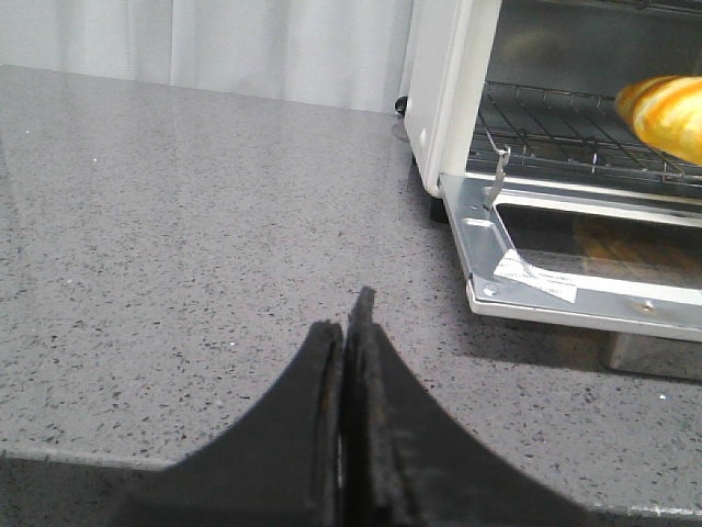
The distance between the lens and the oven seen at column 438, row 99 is 36.9 centimeters.
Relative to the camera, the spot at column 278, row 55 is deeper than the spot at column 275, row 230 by 36.2 centimeters.
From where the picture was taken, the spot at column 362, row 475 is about 8.2 centimeters away.
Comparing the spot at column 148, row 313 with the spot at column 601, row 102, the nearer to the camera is the spot at column 148, row 313.
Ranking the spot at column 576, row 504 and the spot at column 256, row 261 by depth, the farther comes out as the spot at column 256, row 261.
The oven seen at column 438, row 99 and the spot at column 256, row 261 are 16.7 centimeters apart.
